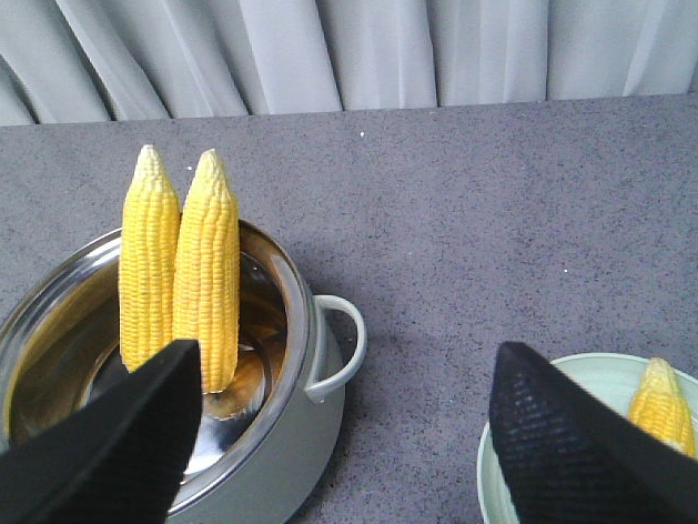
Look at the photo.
### What distance separates the spot at (101, 47) from the camera?
68.0 centimeters.

### So how far away from us is the spot at (667, 441) in this picture?
That's 35.6 centimeters.

### How far into the scene is the spot at (539, 100), counting from the camera?
66.2 centimeters or so.

### Which object lies further away from the lens, the spot at (228, 292) or the spot at (557, 410)?
The spot at (228, 292) sits farther back.

### Work out how far the spot at (565, 416) is from the camera's viewpoint.
Looks like 9.1 centimeters.

